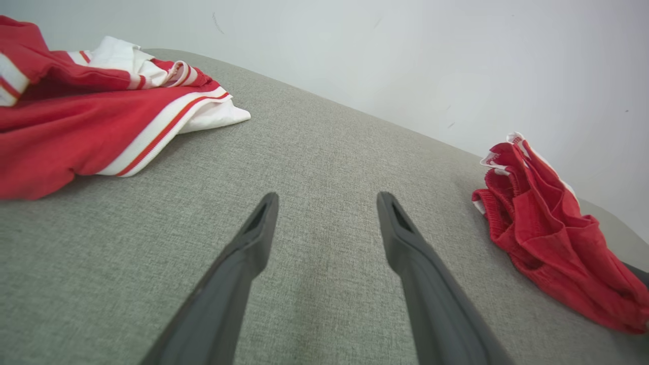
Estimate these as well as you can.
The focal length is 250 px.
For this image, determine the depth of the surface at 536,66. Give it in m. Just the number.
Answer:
0.511
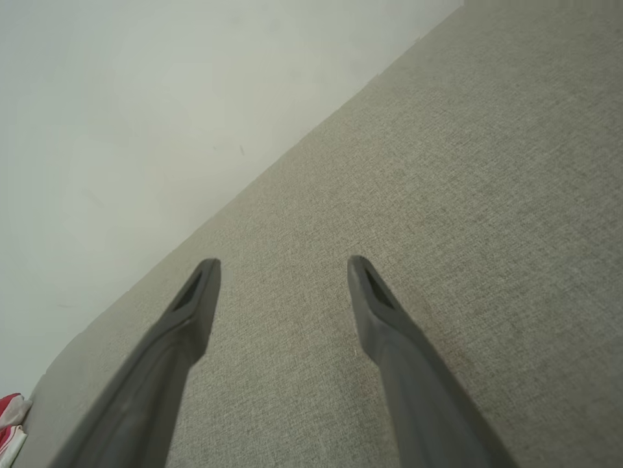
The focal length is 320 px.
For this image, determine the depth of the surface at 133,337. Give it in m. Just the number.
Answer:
0.335
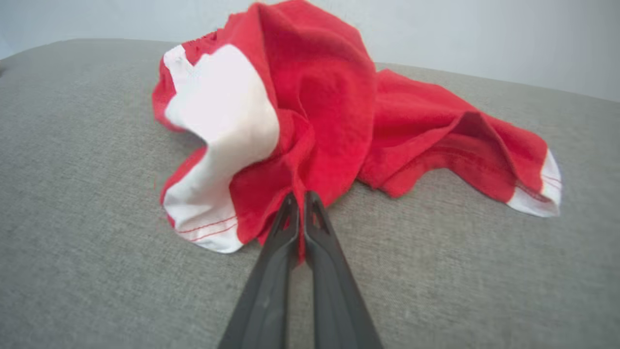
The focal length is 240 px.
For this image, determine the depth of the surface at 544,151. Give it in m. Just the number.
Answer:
0.136
